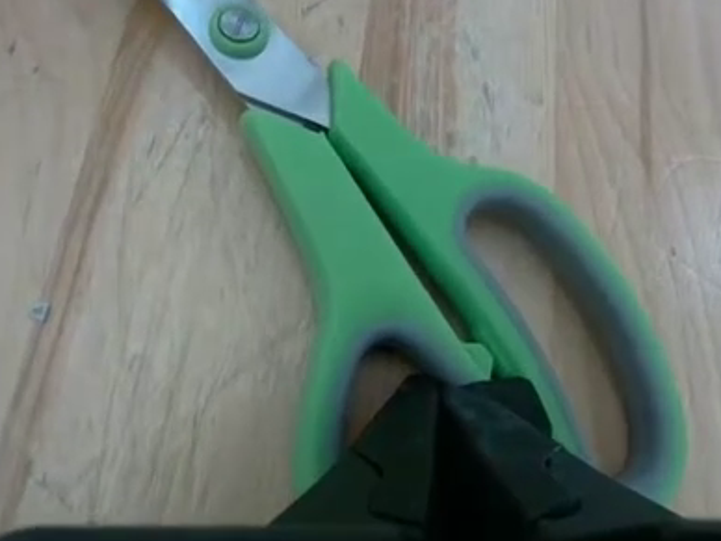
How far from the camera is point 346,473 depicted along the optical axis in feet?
0.223

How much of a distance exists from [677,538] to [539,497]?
29 millimetres

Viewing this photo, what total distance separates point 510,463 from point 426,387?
0.079 feet

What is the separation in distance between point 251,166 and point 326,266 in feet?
0.067

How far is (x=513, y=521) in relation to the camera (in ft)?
0.201

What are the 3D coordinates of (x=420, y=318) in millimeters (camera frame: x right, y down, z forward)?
(9, 7, 92)

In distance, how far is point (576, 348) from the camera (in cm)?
10.5

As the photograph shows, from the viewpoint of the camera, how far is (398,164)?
0.099 m

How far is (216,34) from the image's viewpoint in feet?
0.317

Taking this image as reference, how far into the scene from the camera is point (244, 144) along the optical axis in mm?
96

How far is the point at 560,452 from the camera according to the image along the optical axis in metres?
0.073

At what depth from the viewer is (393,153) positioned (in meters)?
0.099

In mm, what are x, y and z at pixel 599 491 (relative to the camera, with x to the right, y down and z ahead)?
(25, 23, 62)

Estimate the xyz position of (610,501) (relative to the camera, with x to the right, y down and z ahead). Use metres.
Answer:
(0.026, 0.024, 0.060)

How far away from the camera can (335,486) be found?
0.065 meters
